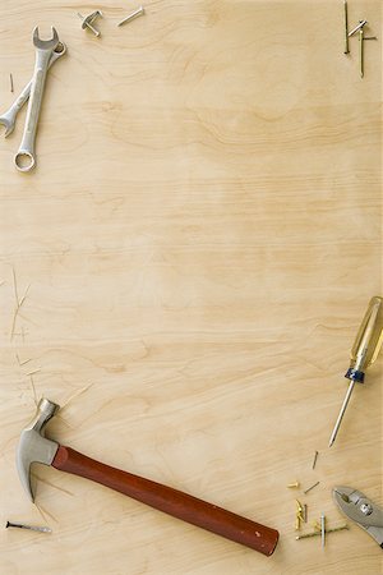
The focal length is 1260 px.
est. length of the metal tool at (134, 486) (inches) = 12.6
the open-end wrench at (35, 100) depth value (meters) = 1.498
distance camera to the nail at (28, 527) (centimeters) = 147.7
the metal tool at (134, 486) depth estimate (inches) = 57.3
